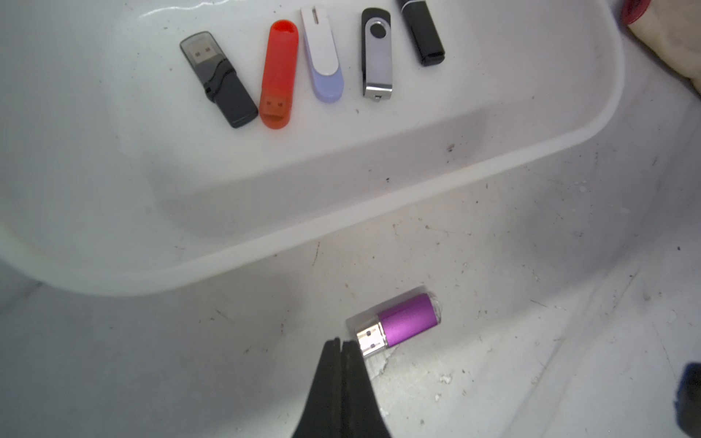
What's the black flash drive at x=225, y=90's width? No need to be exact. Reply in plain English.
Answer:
Approximately 2 cm.
